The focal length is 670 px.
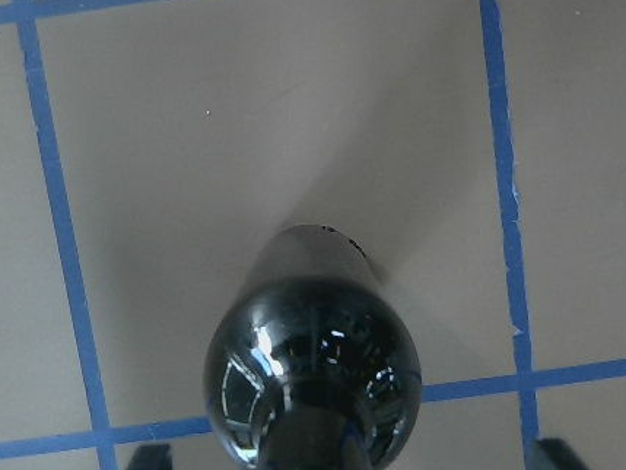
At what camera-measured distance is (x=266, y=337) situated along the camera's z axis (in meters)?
0.206

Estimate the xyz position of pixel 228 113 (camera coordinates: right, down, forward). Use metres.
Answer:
(-0.045, -0.065, 0.355)

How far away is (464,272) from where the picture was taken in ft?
1.212

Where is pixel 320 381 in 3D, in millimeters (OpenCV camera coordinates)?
(2, 41, 190)

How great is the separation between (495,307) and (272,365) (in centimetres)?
20.7

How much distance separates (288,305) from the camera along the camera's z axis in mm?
213

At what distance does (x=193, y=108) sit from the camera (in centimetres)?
35.5

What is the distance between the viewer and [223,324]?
0.221 meters

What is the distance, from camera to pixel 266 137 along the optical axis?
0.357 meters

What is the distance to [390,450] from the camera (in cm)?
20.8

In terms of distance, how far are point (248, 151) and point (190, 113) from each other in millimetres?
37

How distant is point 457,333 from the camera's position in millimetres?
375

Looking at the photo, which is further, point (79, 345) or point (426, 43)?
point (79, 345)

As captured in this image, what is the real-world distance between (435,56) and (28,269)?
0.248 meters

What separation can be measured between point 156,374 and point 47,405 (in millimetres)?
66

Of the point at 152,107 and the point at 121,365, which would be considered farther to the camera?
the point at 121,365

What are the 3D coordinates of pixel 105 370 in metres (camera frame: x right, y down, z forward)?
(-0.116, 0.076, 0.380)

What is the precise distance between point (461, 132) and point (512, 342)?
0.119 meters

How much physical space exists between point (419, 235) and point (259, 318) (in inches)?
6.83

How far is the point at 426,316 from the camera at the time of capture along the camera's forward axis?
37.4 centimetres

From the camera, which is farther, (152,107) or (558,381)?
(558,381)
